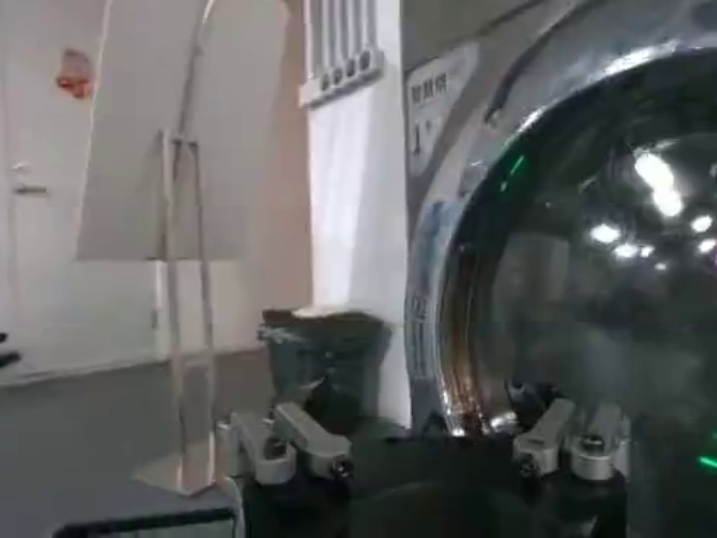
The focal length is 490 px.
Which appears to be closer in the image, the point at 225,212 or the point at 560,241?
the point at 560,241

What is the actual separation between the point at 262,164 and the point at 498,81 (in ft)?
4.692

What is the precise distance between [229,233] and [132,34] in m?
0.657

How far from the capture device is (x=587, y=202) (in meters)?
0.461

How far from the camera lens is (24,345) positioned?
304.7cm

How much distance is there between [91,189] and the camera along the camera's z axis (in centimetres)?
136.7

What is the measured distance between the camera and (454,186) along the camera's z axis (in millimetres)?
505

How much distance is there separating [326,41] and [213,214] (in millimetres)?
1113

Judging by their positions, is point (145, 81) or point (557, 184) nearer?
point (557, 184)

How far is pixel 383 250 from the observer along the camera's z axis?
1.982 metres

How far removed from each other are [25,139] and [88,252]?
2217mm

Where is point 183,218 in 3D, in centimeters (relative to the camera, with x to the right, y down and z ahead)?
(-55.1, -15.9, 158.1)

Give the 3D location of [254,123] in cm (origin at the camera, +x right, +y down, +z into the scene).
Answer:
(-36.4, -51.6, 176.2)

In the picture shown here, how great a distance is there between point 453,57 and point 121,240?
121.5 centimetres

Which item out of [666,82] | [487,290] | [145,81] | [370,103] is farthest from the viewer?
[370,103]

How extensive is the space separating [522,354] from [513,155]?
21.5 centimetres

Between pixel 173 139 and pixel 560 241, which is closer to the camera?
pixel 560 241

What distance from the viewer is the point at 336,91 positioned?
219.3cm

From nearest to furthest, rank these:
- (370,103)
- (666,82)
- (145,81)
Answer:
(666,82)
(145,81)
(370,103)

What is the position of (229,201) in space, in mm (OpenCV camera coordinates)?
(-443, -236, 1729)

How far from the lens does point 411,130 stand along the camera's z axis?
2.042 ft

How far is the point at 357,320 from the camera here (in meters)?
1.849

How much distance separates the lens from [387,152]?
1.941 m
